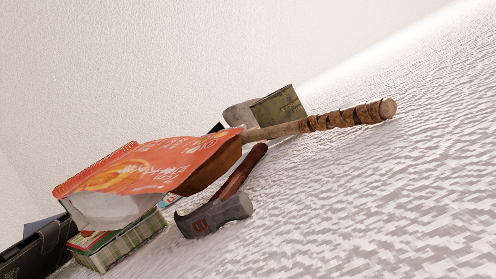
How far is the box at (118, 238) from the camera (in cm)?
56.1
